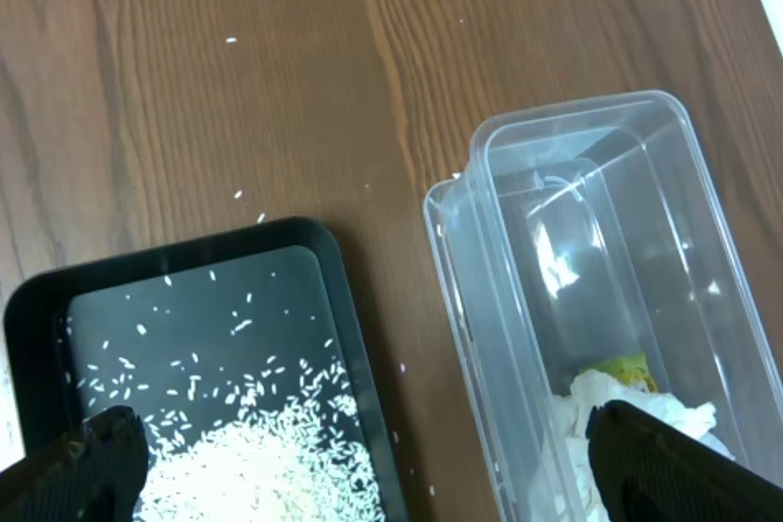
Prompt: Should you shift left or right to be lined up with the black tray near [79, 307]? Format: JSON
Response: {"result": "left"}

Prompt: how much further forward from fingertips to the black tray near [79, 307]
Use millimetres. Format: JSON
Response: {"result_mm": 203}

